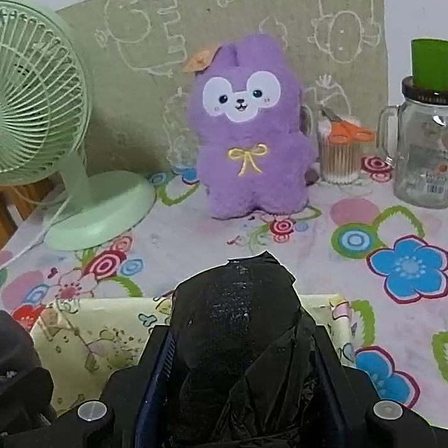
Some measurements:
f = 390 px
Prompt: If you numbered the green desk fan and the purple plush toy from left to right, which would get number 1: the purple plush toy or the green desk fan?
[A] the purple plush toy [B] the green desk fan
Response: B

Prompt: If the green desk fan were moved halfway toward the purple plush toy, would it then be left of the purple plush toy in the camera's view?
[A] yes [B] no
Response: A

